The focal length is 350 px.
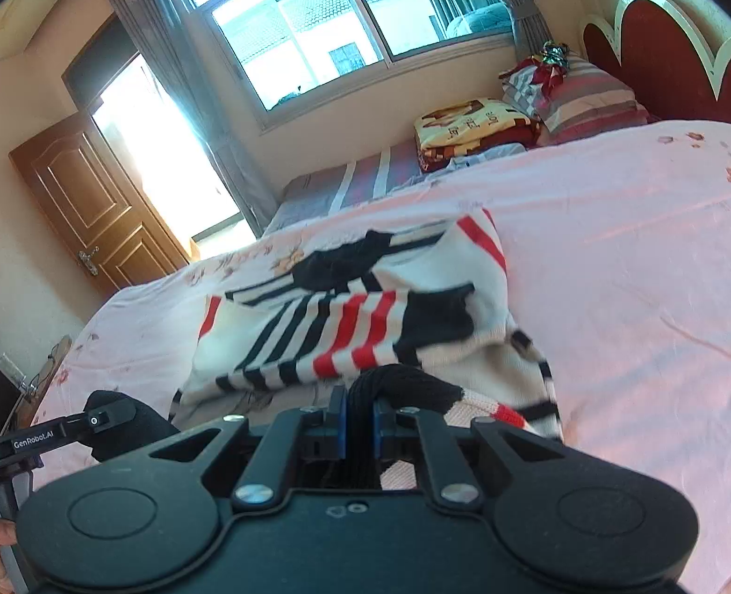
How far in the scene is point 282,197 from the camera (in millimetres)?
2158

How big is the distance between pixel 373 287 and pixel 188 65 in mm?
2017

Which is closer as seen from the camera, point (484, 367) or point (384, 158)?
point (484, 367)

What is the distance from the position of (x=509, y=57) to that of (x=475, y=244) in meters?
1.816

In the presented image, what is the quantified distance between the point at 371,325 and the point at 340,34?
204.7 cm

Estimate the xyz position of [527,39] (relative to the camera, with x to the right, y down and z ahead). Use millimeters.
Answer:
(867, -1390, 1328)

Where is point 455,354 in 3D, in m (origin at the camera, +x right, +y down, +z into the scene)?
(0.080, 0.051, 0.299)

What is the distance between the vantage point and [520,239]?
0.388 m

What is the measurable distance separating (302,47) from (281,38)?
0.490 ft

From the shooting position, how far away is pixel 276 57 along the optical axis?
5.732 ft

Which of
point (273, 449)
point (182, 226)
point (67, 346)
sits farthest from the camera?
point (182, 226)

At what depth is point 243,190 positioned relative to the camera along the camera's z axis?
2023 millimetres

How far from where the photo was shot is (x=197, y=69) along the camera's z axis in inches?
61.02

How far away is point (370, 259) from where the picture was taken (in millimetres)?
482

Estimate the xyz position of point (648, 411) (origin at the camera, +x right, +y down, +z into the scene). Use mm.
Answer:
(214, 83, 186)

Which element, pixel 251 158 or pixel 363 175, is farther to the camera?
pixel 251 158

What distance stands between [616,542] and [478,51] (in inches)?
82.88

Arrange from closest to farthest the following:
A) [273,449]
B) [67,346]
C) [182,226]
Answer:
1. [273,449]
2. [67,346]
3. [182,226]

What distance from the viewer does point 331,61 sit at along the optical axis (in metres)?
1.769

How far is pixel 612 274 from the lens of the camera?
0.291 meters

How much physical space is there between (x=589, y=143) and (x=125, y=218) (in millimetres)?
2718

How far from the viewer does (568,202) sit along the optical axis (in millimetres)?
400

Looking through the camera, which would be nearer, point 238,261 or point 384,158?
point 238,261
